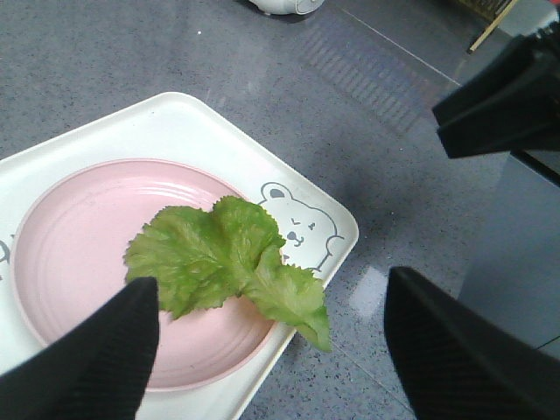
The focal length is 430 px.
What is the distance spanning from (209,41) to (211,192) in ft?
0.966

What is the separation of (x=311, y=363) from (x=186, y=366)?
102mm

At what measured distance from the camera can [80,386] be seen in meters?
0.069

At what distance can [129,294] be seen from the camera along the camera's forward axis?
106 millimetres

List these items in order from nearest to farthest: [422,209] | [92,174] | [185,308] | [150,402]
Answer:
[150,402] → [185,308] → [92,174] → [422,209]

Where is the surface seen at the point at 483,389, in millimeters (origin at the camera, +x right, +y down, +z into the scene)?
(34, 32, 70)

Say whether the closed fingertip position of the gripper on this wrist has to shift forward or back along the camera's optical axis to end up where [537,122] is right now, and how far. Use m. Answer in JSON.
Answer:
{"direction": "forward", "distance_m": 0.121}

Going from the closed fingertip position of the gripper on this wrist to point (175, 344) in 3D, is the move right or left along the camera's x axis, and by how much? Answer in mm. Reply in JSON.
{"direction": "left", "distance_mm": 66}

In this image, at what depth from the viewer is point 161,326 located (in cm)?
11.2

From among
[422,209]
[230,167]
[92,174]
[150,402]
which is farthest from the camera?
[422,209]

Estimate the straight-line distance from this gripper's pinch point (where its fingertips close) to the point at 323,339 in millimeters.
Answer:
205

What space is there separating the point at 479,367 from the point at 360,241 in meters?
0.382

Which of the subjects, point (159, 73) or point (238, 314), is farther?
point (159, 73)

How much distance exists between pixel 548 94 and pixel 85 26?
20.01 inches

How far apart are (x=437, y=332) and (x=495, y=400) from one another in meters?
0.022

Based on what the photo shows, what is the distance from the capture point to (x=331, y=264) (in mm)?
408

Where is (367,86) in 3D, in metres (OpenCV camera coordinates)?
(0.151, -0.159, 0.667)

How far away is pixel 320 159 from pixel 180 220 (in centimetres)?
22.2

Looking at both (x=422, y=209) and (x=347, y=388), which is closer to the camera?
(x=347, y=388)

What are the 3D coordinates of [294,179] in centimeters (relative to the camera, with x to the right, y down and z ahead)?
(2.7, -1.1, 46.7)

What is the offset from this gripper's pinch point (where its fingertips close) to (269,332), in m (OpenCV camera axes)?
(0.000, 0.072, 0.191)

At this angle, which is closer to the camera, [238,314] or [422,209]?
[238,314]

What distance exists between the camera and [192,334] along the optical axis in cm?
31.4

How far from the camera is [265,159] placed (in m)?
0.474

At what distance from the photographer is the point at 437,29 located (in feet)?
2.910

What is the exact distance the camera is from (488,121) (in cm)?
26.3

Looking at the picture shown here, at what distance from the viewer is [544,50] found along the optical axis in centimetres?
27.2
